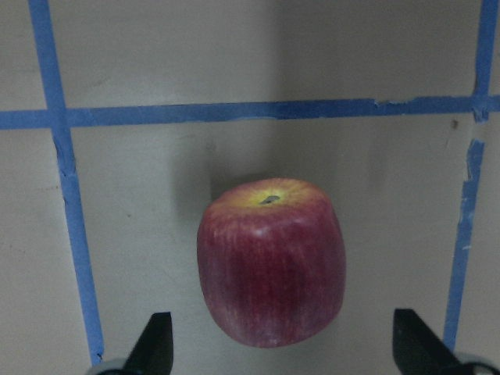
I want to know the distance between the gripper fingertips and the apple. -> 1.2 inches
